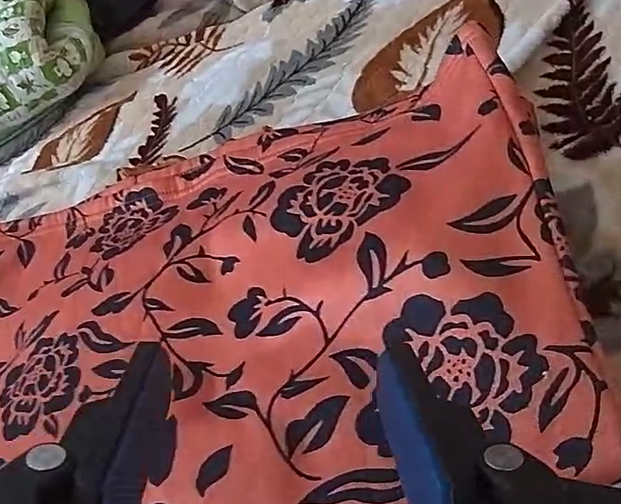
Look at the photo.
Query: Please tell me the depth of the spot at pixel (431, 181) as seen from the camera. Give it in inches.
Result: 9.7
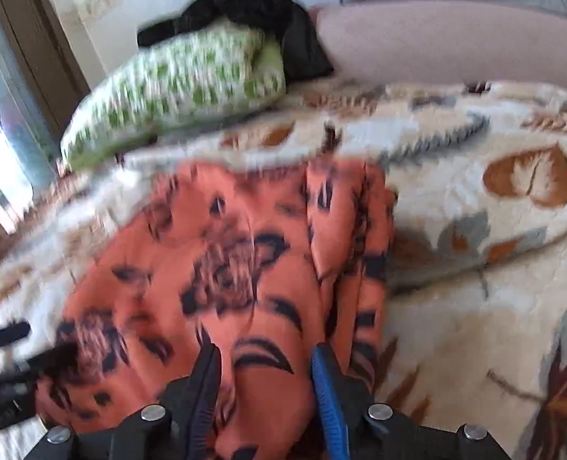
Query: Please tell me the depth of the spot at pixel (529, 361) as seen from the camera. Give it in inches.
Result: 5.5
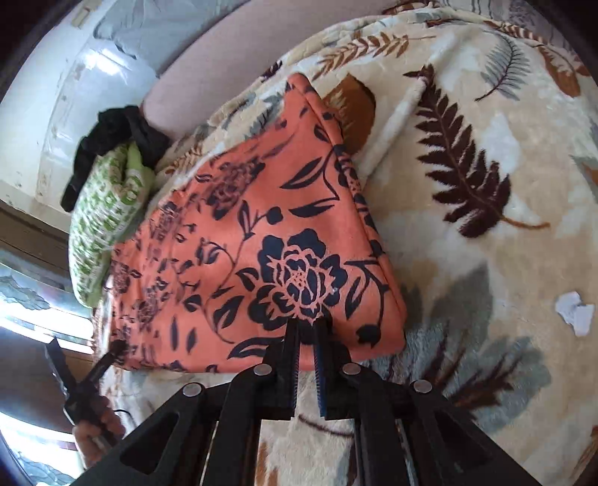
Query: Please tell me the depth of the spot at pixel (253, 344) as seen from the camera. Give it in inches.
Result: 5.5
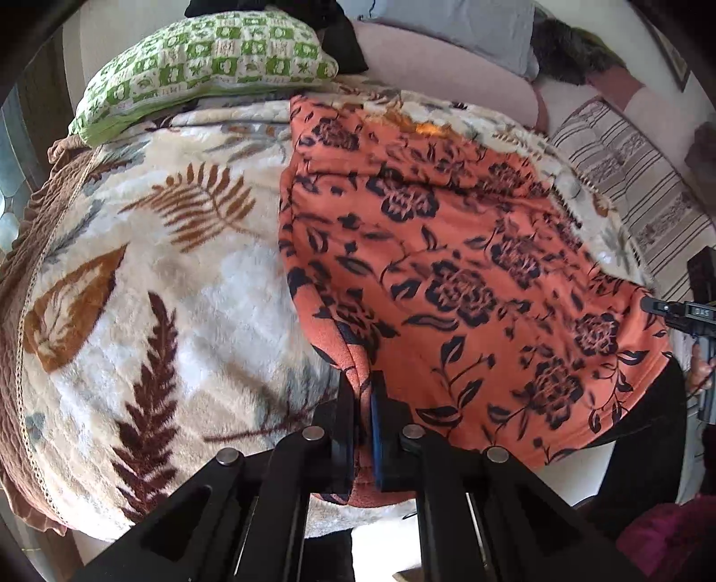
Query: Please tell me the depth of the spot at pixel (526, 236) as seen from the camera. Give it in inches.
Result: 12.0
